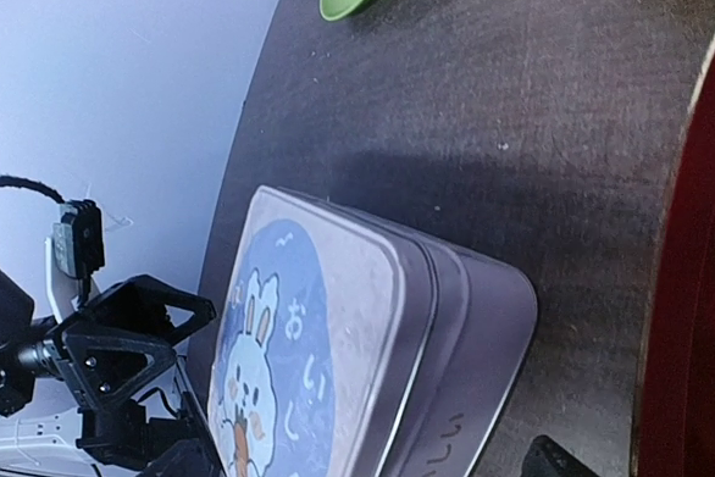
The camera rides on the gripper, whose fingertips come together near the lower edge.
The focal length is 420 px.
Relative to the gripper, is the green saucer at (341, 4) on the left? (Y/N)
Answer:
Y
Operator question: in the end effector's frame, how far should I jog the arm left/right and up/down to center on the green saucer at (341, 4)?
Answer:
left: 1.7 centimetres; up: 15.5 centimetres
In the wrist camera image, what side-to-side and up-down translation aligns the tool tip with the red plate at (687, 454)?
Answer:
right: 9.7 centimetres; down: 0.4 centimetres
